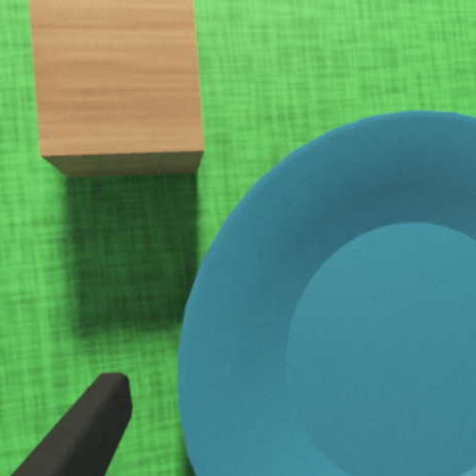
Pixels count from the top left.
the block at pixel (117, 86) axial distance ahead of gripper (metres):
0.052
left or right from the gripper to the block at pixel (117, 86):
left
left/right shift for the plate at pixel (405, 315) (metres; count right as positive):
+0.030
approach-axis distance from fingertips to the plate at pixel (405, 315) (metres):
0.092
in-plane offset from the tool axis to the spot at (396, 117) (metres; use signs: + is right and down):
(+0.023, -0.055)
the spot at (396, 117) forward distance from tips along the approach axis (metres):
0.095
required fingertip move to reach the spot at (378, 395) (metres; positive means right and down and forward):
(+0.018, +0.052, +0.079)
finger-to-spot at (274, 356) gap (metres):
0.083
